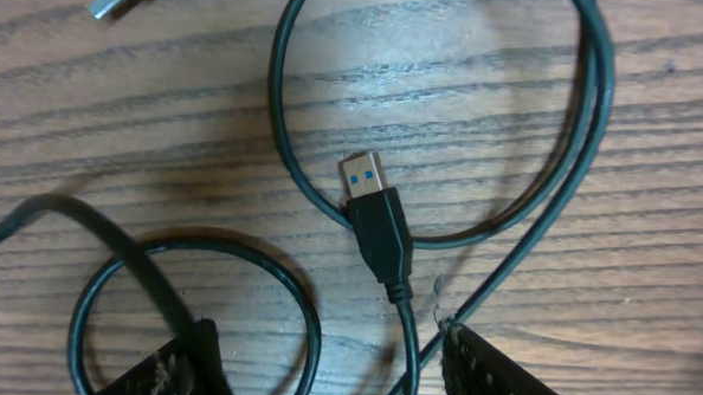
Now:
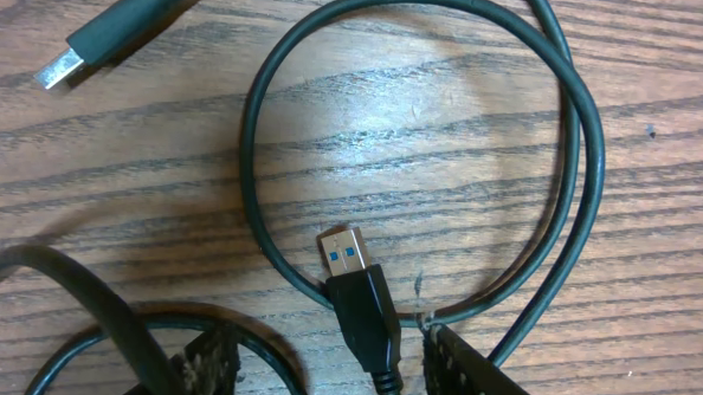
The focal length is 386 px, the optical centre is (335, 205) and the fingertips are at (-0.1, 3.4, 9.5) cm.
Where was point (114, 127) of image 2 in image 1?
[155, 57]
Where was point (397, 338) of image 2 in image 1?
[409, 254]
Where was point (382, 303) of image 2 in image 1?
[399, 223]
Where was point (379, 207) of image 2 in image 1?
[398, 137]
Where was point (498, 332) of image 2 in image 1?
[504, 257]
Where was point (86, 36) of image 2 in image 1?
out of view
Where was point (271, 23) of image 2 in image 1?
out of view
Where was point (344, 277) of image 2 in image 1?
[363, 198]
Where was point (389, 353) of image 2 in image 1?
[402, 265]
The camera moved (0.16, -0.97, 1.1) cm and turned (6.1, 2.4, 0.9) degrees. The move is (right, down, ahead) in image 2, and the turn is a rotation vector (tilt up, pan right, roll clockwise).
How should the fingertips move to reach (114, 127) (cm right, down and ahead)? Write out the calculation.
Same point in image 1: (155, 57)
Lens distortion: small
Corrected for the turn = (155, 57) rotated by (-6.1, -2.4, -0.9) degrees = (139, 103)
Disparity in x = 139 - 114 = 25 px
Pixels from centre = 139 - 335 = -196 px
Depth = (focal length * move right - pixels from centre * move ahead) / disparity = (386 * 0.16 - (-196) * 1.1) / 25 = (61.76 - (-215.6)) / 25 = 277.36 / 25 = 11.1 cm
Right of the camera = (x - centre x) * depth / focal length = (114 - 335) * 11.1 / 386 = -6.4 cm
Down from the camera = (y - centre y) * depth / focal length = (127 - 205) * 11.1 / 386 = -2.2 cm
Offset = (right, down, depth) - fingertips = (-6.4, -2.2, 11.1) - (-0.1, 3.4, 9.5) = (-6.3, -5.6, 1.6) cm
Between the fingers? no
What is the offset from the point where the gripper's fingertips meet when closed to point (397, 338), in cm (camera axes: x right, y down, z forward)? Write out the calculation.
Same point in image 1: (409, 254)
Lens distortion: small
Corrected for the turn = (409, 254) rotated by (-6.1, -2.4, -0.9) degrees = (395, 295)
Disparity in y = 295 - 338 = -43 px
Pixels from centre = 295 - 205 = 90 px
Depth = (focal length * move down - pixels from centre * move ahead) / disparity = (386 * (-0.97) - 90 * 1.1) / (-43) = (-374.42 - 99) / (-43) = -473.42 / (-43) = 11.0 cm
Right of the camera = (x - centre x) * depth / focal length = (397 - 335) * 11.0 / 386 = 1.8 cm
Down from the camera = (y - centre y) * depth / focal length = (338 - 205) * 11.0 / 386 = 3.8 cm
Offset = (right, down, depth) - fingertips = (1.8, 3.8, 11.0) - (-0.1, 3.4, 9.5) = (1.9, 0.4, 1.5) cm
Between the fingers? maybe
